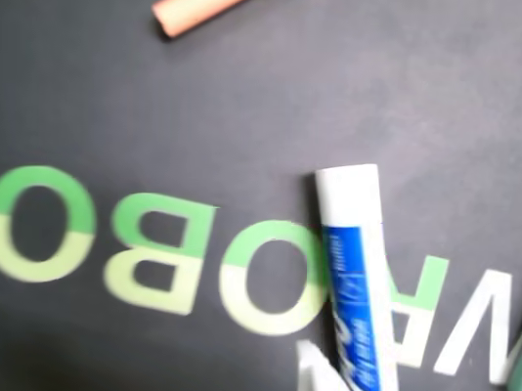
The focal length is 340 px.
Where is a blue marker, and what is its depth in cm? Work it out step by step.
Location: (348, 190)
Endpoints: (332, 300), (389, 294)
Apparent size = √((389 - 332)² + (300 - 294)²) = 57 px
True size ≈ 1.8 cm
Depth = focal length × true size / apparent size = 340 × 1.8 / 57 = 10.7 cm
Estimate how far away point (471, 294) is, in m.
0.121
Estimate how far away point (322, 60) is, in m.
0.115
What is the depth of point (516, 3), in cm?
11.3
